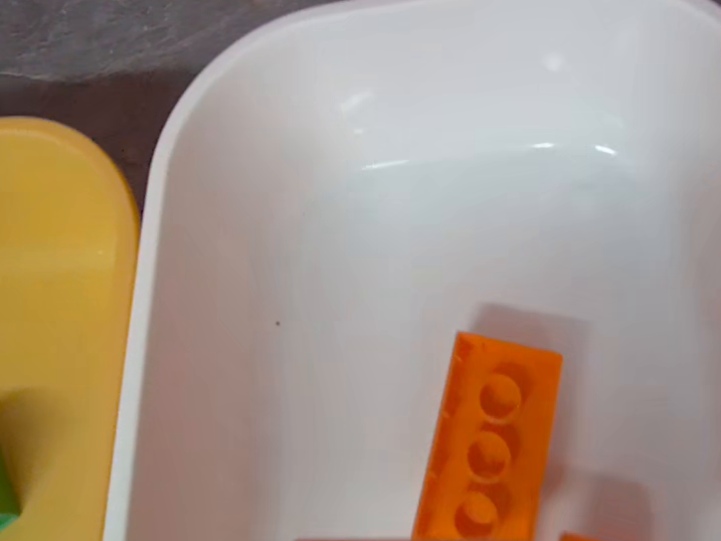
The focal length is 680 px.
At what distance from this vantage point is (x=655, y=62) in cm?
18.8

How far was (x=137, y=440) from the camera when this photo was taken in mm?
159

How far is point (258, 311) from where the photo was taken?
22.3 centimetres

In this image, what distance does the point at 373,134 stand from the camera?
229 millimetres

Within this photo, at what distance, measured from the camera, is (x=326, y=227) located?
0.780 ft

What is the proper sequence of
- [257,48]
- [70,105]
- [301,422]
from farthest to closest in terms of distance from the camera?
[70,105]
[301,422]
[257,48]

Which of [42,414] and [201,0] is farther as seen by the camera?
[201,0]

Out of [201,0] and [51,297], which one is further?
[201,0]

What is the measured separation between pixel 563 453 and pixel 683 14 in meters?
0.118

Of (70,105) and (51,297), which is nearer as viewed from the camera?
(51,297)

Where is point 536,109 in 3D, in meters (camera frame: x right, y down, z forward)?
(0.058, -0.049, 0.217)

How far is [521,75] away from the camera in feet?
0.678

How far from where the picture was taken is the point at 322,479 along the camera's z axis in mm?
208

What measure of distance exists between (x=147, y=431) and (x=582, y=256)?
0.140 m

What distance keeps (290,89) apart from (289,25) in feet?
0.063

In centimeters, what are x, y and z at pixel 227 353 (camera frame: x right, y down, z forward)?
(-3.8, 2.3, 20.3)

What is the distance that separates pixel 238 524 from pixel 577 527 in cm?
9.6

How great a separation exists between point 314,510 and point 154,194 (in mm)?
98

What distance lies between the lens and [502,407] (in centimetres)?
19.3

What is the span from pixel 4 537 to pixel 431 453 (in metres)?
0.141

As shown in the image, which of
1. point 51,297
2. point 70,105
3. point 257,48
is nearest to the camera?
point 257,48

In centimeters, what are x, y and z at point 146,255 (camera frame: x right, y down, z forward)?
(-5.4, -0.4, 17.6)

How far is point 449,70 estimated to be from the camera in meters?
0.206
